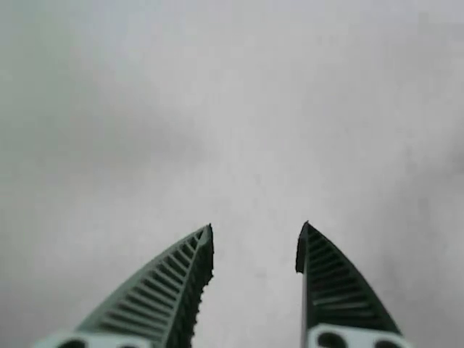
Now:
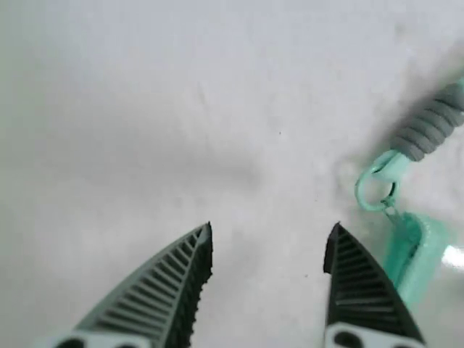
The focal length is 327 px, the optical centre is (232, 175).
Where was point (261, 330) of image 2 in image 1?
out of view
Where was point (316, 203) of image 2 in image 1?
hidden
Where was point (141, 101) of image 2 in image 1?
[199, 151]
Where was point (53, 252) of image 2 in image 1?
[98, 263]
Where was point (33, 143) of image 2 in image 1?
[105, 169]
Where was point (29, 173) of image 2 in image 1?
[95, 193]
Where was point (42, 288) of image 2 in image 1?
[80, 293]
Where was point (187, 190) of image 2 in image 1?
[222, 227]
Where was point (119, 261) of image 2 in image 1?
hidden
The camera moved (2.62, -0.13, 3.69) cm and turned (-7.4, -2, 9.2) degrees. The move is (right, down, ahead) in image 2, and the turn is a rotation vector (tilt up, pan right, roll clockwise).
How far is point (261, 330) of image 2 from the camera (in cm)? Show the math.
Match in image 1: out of view, so can't triangulate
Estimated depth ≈ 17.7 cm
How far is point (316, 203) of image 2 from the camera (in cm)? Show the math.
Match in image 1: hidden, so can't triangulate
Estimated depth ≈ 16.2 cm
